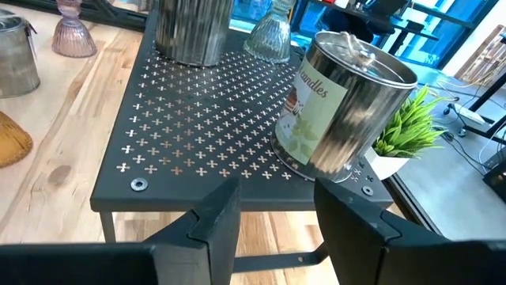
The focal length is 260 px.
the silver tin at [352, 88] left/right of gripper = right
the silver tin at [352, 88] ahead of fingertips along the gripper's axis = 5.7 cm
